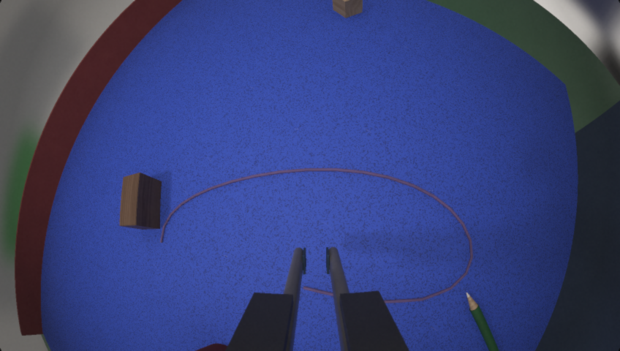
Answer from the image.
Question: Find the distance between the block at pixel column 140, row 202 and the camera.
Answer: 20.3 centimeters

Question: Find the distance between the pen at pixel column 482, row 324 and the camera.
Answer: 14.0 centimeters

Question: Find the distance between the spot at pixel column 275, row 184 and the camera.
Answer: 22.4 centimeters

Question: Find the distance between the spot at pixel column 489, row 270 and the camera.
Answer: 16.5 centimeters

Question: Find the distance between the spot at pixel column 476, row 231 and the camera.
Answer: 18.0 centimeters

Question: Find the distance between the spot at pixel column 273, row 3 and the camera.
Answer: 33.0 centimeters

